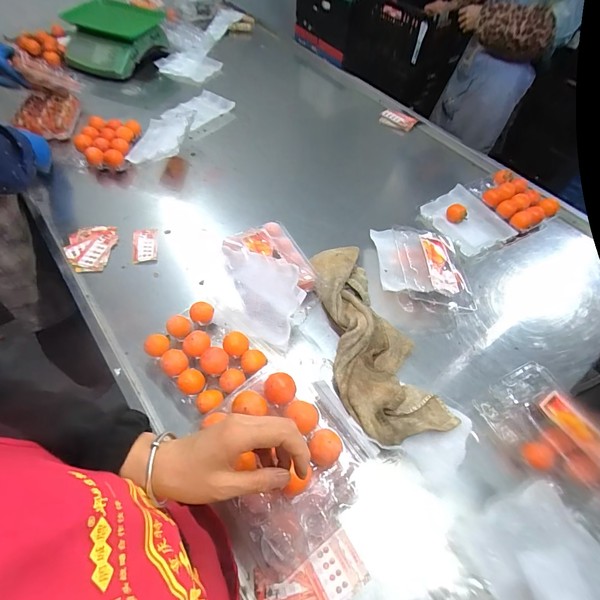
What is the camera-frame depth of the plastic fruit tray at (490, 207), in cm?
87.3
